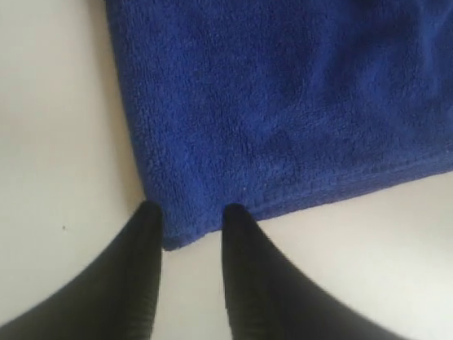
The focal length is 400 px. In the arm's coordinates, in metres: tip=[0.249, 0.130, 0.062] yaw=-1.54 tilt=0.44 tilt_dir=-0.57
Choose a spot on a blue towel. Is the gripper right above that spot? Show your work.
Blue towel: pixel (285, 74)
Spot straight below the gripper: (163, 208)
Error right in the image ≈ 0.057 m
Error up in the image ≈ 0.056 m
Image right, in the arm's axes = (cos(yaw), sin(yaw)) = (cos(-1.54), sin(-1.54)) = (0.031, -1.000)
Image up, in the arm's axes = (-sin(yaw), cos(yaw)) = (1.000, 0.031)
Move = error right × image right + error up × image up = 0.057 × (0.031, -1.000) + 0.056 × (1.000, 0.031) = (0.058, -0.055) m
New position = tip + move = (0.249, 0.130) + (0.058, -0.055) = (0.307, 0.075) m
Length of the move = √(0.058² + (-0.055)²) = 0.080 m
Lined up (within 0.02 m)? 0.080 ≥ 0.02, so no
